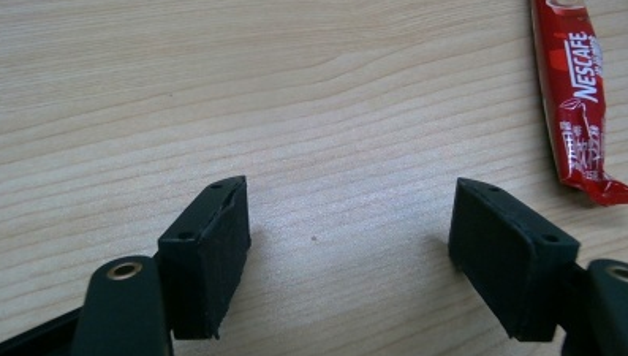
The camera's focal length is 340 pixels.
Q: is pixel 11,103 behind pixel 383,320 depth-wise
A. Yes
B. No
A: A
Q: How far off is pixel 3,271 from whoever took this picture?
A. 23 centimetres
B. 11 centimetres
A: B
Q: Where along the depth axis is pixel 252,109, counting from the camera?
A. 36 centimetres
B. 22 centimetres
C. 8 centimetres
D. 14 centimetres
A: D
